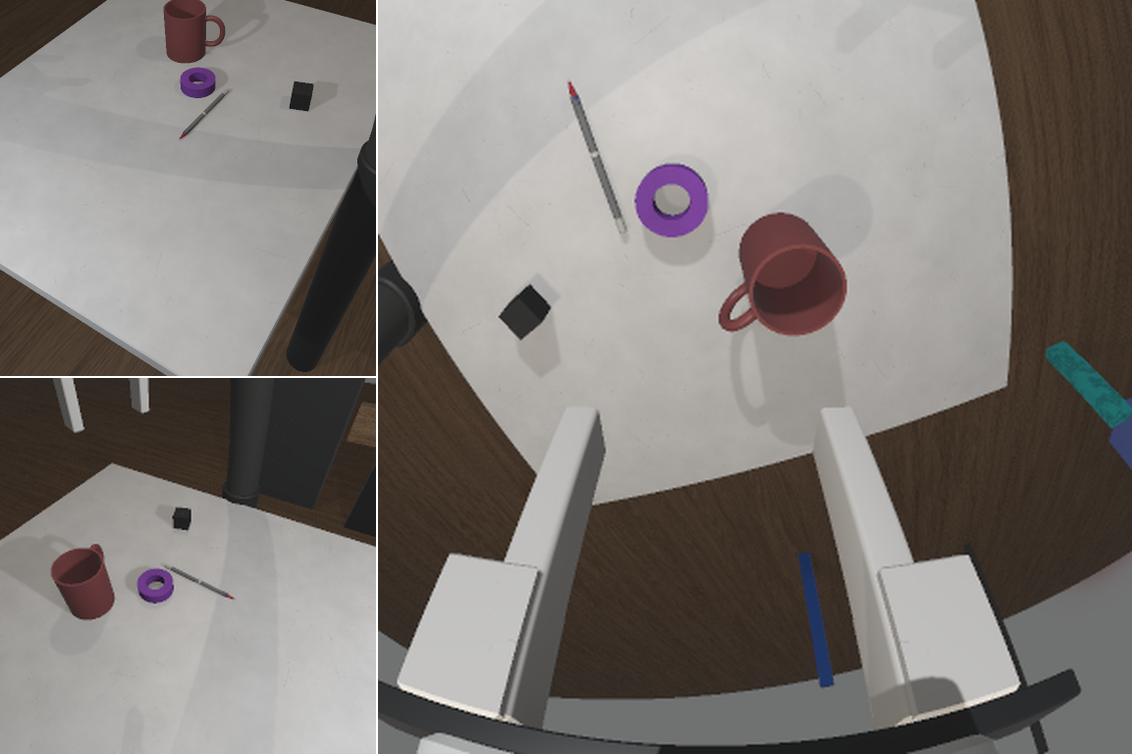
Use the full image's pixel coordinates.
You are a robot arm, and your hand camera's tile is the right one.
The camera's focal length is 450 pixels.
The pen at column 597, row 157: how far above or below the gripper axis, as the wrist camera sees it, in inches? Number only. Count up as positive.
Answer: 2.2
fingertips to the mug at column 788, row 280, forward component along the gripper's axis only, in inches? Number only.
Answer: 11.6
Where does the pen at column 597, row 157 sit laterally compared with the fingertips, in inches? Number only. Positive means right.
Answer: -3.8
how far in front of the tool tip is the cube at column 526, row 313, along the approach
Give it in inches. Number only.
Answer: 10.3
If the hand keeps moving straight where it points, how far until the fingertips are level with the pen at column 597, row 157, in inches? Number only.
Answer: 11.1
How far does the cube at column 526, row 313 sit to either side of the jaws, in inches? Number only. Use signs: + is right.
Answer: -6.8
